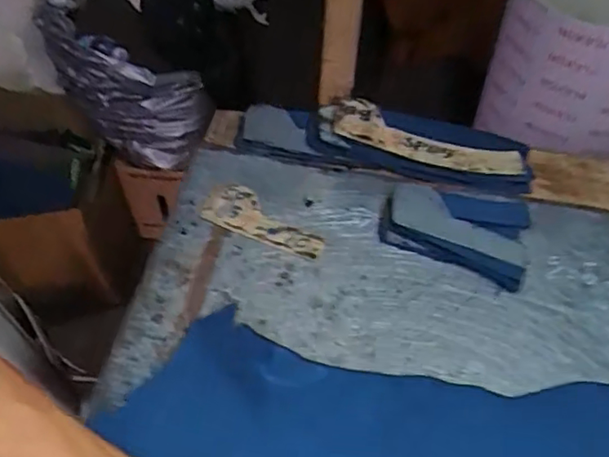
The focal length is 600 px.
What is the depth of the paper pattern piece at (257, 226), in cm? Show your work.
Edges: (207, 196), (325, 244)
Real span ≈ 12.8 cm
Apparent span = √((325 - 207)² + (244 - 196)²) = 127 px
Distance = focal length × real span / apparent span = 600 × 12.8 / 127 = 60.5 cm
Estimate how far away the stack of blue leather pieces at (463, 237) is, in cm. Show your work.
Edges: (387, 198), (525, 267)
Real span ≈ 15.5 cm
Apparent span = √((525 - 387)² + (267 - 198)²) = 154 px
Distance = focal length × real span / apparent span = 600 × 15.5 / 154 = 60.4 cm
